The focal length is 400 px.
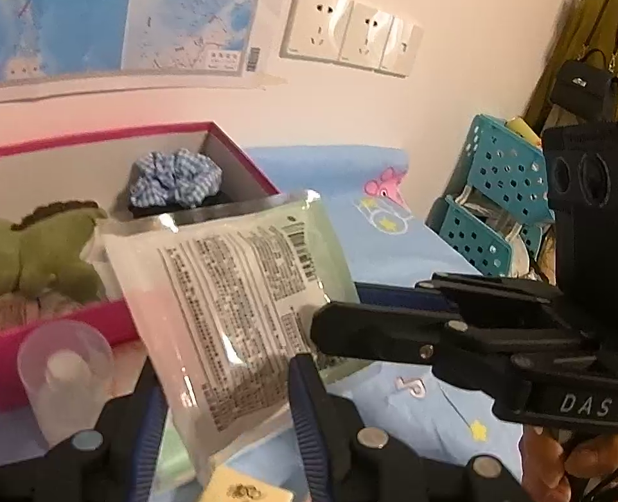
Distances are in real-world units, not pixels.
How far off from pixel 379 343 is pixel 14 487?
0.360 ft

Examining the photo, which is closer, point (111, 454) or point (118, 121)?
point (111, 454)

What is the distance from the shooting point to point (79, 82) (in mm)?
282

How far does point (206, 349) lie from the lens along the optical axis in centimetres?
11.2

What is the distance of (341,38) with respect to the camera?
0.44m

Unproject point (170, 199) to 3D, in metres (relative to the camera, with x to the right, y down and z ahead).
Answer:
(-0.120, -0.046, 0.329)

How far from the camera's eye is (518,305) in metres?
0.16

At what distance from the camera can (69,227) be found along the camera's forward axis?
252 millimetres

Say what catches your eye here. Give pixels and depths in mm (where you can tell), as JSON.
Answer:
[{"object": "green dinosaur plush", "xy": [33, 255], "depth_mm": 234}, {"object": "blue gingham scrunchie", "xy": [175, 178], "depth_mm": 332}, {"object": "clear plastic cup", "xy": [65, 371]}]

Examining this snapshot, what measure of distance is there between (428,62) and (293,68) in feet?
0.93

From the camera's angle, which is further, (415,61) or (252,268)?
(415,61)

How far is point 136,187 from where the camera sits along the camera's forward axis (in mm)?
327

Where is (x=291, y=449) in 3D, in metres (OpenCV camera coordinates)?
(-0.008, 0.140, 0.256)

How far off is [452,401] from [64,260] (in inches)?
14.00

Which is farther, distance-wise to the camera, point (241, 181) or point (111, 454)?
point (241, 181)

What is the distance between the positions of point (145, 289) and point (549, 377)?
12.1 cm

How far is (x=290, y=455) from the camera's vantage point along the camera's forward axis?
9.91 inches

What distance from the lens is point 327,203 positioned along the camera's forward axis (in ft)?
1.79
